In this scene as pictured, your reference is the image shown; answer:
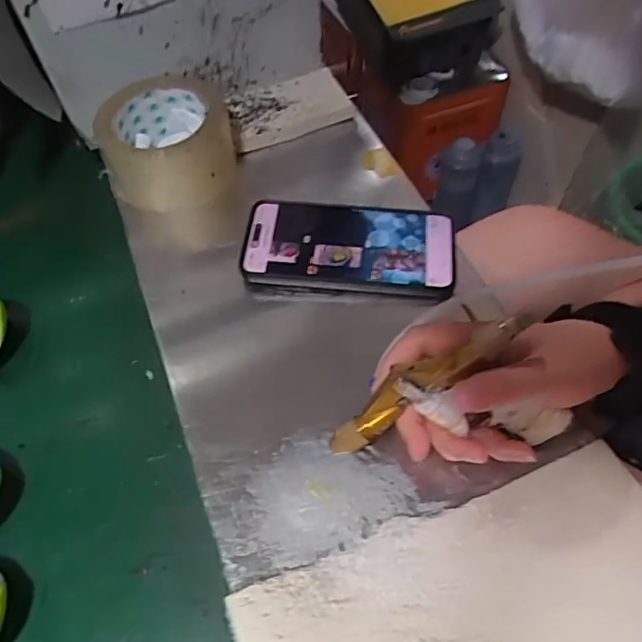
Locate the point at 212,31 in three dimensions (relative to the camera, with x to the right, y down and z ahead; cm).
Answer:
(-8.9, -23.8, 46.1)

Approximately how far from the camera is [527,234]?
54.4 centimetres

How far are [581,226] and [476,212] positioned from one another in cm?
60.2

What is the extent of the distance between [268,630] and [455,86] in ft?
3.355

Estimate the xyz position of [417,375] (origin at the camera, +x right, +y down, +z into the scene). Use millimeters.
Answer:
(53, 30, 309)

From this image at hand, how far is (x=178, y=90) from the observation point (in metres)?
0.471

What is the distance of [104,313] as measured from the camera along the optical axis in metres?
0.435

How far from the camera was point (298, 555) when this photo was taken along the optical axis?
324 millimetres

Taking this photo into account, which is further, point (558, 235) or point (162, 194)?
point (558, 235)

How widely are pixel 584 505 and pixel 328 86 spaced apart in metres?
0.403

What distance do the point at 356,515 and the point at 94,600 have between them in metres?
0.165

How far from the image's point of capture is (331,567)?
1.018ft

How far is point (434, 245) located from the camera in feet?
1.395

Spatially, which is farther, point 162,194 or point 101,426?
point 162,194

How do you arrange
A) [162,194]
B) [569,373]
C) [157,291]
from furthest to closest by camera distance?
[157,291] → [162,194] → [569,373]

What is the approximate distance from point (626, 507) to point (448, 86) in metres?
0.929

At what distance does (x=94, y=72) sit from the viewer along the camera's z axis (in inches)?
18.14

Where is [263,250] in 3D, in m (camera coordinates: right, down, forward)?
(-0.044, -0.054, 0.430)

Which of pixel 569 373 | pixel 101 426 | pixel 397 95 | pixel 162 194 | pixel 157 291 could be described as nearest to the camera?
pixel 569 373

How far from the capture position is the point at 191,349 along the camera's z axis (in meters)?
0.827

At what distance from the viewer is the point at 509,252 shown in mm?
551

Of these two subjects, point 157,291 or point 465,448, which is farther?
point 157,291
